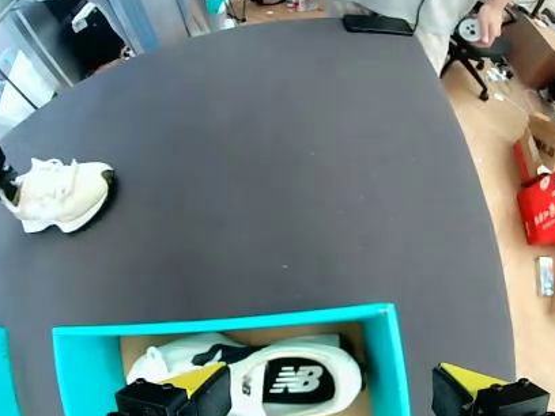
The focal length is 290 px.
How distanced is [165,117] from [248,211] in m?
0.271

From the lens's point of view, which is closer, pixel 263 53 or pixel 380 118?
pixel 380 118

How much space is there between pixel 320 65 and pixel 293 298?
1.405ft

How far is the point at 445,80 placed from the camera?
4.794 ft

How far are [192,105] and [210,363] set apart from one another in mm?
436

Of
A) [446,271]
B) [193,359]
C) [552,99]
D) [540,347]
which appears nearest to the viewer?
[193,359]

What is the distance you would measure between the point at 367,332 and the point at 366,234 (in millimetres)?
136

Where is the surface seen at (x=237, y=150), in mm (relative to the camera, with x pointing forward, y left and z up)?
(452, 65, 93)

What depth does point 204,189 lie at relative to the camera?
432mm

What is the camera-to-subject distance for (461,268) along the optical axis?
0.341 meters

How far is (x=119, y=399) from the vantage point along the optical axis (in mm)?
64

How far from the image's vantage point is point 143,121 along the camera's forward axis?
51.2cm

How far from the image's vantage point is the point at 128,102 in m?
0.546

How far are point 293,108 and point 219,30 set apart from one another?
0.349 metres

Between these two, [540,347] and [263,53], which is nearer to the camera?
[263,53]

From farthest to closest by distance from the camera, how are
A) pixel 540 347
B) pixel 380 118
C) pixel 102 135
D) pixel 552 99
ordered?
1. pixel 552 99
2. pixel 540 347
3. pixel 102 135
4. pixel 380 118

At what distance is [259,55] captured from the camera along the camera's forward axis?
0.543m

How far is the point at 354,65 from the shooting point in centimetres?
50.6

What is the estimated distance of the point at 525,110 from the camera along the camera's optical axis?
134.7 centimetres

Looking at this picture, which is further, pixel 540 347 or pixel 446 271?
pixel 540 347

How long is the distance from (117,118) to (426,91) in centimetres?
62.0

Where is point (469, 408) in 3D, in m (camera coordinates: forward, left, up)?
(0.056, -0.056, -0.059)

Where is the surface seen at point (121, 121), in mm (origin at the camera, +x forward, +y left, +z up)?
(526, 332, 192)
